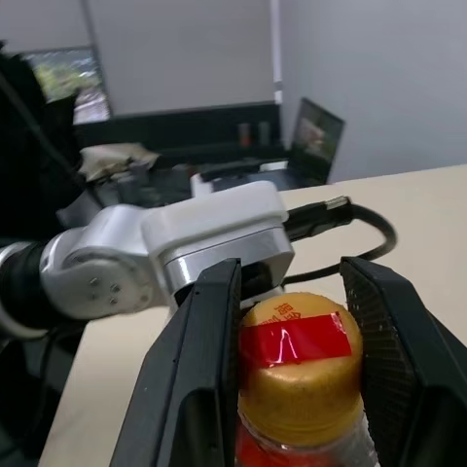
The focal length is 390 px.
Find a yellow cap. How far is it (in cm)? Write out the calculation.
Position in the image: (304, 404)
Edge pixels: (253, 369), (360, 369)
Size in pixels = 360 - 253 = 107 px
Physical size: about 2.2 cm
Distance from the camera = focal length * physical size / size in pixels = 390 * 2.2 / 107 = 8.0 cm
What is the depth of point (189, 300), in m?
0.07
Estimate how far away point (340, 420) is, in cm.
8.2
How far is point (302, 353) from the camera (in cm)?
7.9
